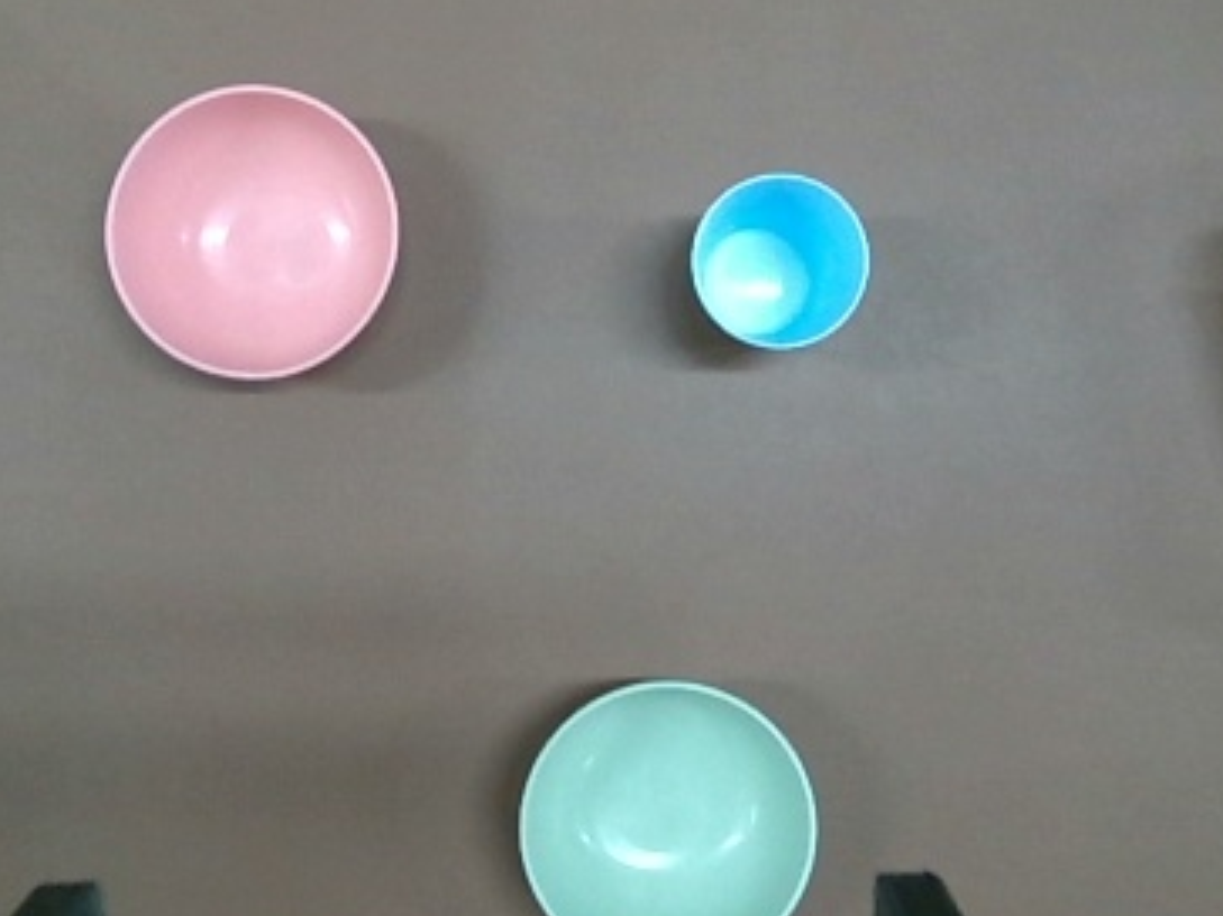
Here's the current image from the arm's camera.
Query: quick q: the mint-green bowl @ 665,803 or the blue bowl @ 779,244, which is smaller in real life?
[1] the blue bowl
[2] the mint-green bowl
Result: 1
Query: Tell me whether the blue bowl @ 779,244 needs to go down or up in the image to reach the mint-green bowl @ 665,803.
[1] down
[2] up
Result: 1
